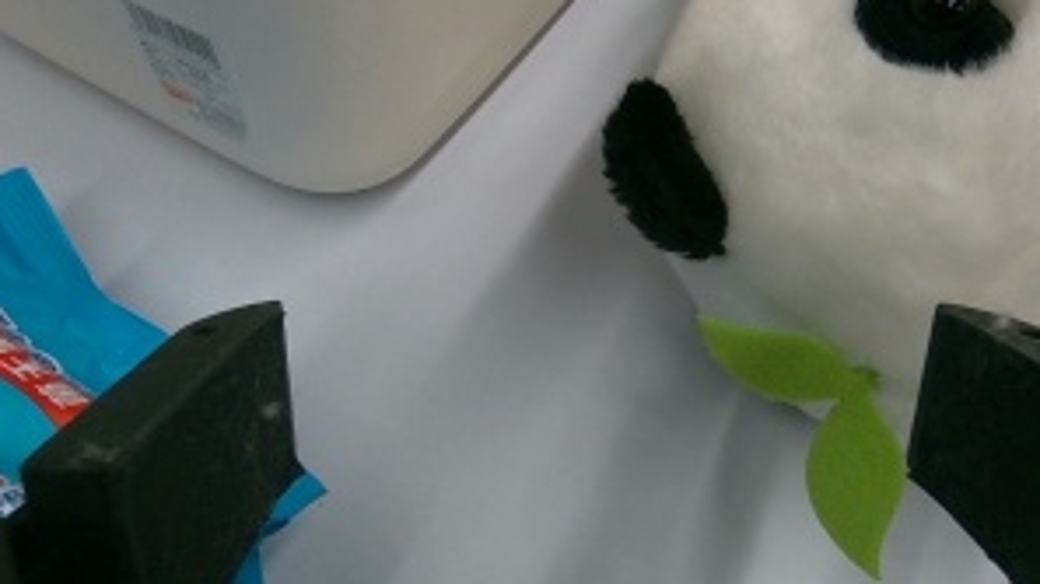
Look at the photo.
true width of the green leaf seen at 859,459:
19 mm
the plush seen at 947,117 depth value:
124 mm
